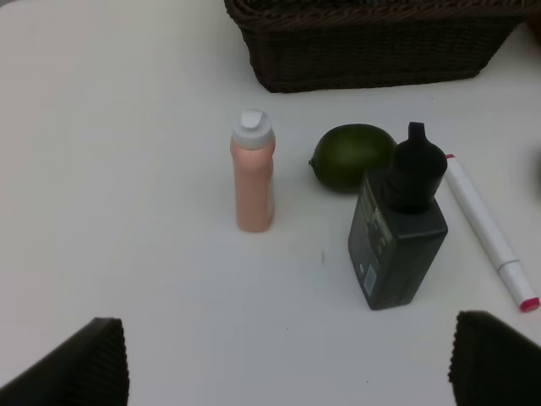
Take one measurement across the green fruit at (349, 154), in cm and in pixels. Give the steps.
Real span ~ 6.8 cm
Edges: (319, 180), (380, 129)
Span in pixels = sqrt((380 - 319)**2 + (180 - 129)**2) = 80 px
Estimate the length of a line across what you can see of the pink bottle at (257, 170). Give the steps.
Real span ~ 2.8 cm
Edges: (234, 170), (272, 170)
Span in pixels = 272 - 234 = 38 px
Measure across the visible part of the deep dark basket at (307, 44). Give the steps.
Real span ~ 24.7 cm
Edges: (248, 46), (500, 46)
Span in pixels = 500 - 248 = 252 px
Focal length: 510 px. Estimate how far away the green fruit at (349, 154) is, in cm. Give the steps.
Distance from the camera = focal length * real span / span in pixels = 510 * 6.8 / 80 = 43.4 cm
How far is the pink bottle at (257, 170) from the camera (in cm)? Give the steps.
Distance from the camera = focal length * real span / span in pixels = 510 * 2.8 / 38 = 37.6 cm
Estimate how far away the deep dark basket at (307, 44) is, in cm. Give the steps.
Distance from the camera = focal length * real span / span in pixels = 510 * 24.7 / 252 = 50.0 cm
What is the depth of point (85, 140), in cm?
49.9
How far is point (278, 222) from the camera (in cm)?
44.4
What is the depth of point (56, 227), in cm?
43.8
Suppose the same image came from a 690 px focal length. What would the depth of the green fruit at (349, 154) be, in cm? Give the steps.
Distance from the camera = focal length * real span / span in pixels = 690 * 6.8 / 80 = 58.6 cm
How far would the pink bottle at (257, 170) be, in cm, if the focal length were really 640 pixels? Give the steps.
Distance from the camera = focal length * real span / span in pixels = 640 * 2.8 / 38 = 47.2 cm
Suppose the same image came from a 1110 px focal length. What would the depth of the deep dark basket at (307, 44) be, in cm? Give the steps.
Distance from the camera = focal length * real span / span in pixels = 1110 * 24.7 / 252 = 108.8 cm
